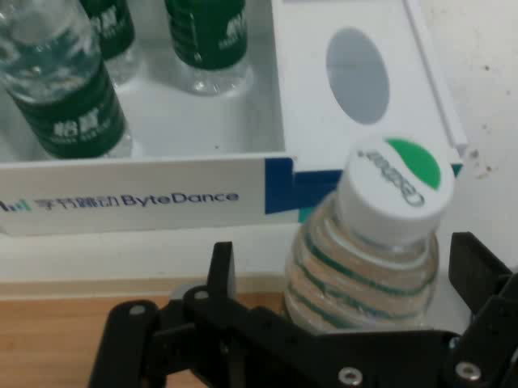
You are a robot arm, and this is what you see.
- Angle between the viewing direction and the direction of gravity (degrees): 31
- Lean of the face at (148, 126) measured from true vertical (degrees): 90
